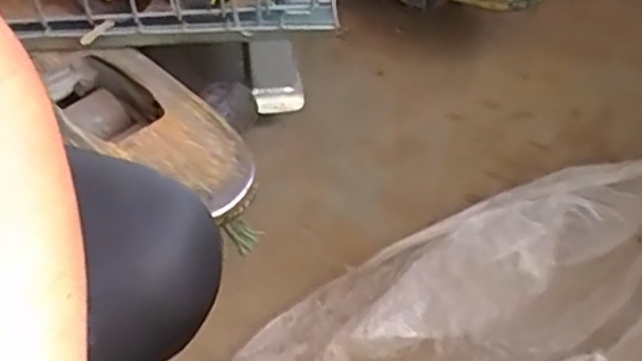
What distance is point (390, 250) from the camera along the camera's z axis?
0.792m

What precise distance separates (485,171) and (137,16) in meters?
0.435

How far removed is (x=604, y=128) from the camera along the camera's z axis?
0.930 m

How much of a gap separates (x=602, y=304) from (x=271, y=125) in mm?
439

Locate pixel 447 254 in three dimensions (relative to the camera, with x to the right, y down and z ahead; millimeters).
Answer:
(124, 73, 731)

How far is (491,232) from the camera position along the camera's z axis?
0.771 meters

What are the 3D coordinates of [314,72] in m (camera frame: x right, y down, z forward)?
(-0.009, -0.146, 1.008)

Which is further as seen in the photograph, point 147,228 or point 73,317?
point 147,228

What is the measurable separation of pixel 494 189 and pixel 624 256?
162 mm

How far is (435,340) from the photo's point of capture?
27.22 inches

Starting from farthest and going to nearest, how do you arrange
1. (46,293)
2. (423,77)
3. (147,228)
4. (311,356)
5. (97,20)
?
(423,77) → (97,20) → (311,356) → (147,228) → (46,293)

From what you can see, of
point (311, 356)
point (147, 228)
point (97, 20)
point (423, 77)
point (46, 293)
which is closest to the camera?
point (46, 293)

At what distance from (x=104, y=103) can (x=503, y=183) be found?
1.567 ft

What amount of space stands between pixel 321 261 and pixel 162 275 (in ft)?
1.205

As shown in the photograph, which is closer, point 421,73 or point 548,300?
point 548,300

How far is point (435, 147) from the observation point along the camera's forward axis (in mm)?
908

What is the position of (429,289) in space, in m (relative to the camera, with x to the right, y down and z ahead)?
(0.103, 0.104, 0.707)

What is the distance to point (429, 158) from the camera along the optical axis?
894 millimetres

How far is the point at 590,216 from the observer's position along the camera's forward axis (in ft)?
2.589

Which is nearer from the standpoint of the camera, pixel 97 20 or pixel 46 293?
pixel 46 293

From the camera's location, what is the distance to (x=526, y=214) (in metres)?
0.780

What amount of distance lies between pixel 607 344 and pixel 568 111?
359 mm

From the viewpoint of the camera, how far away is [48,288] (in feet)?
1.163
